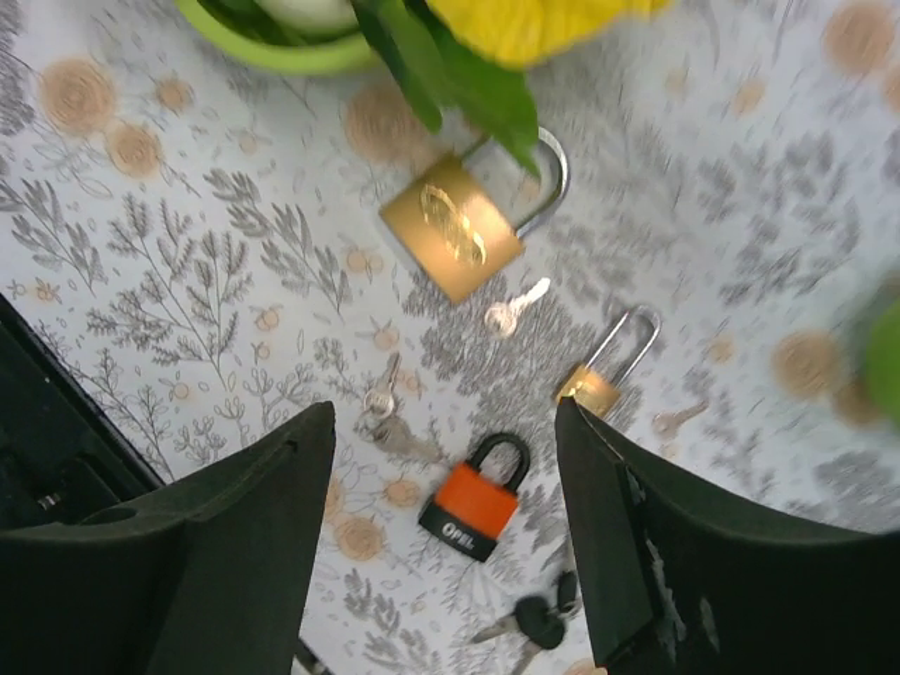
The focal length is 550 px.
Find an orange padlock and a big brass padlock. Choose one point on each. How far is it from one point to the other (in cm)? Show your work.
Orange padlock: at (467, 513), depth ≈ 31.0 cm
Big brass padlock: at (445, 218), depth ≈ 29.6 cm
Offset in the image plane ≈ 16.3 cm
Depth offset = 31.0 - 29.6 = 1.4 cm
Total distance = √(offset in the image plane² + depth offset²) = √(16.3² + 1.4²) = 16.4 cm
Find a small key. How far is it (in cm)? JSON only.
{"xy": [380, 401], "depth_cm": 32.3}
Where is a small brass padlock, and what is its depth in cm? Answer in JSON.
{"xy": [595, 393], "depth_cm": 31.2}
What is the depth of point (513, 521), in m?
0.332
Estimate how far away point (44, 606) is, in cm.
4.9
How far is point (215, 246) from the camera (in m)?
0.313
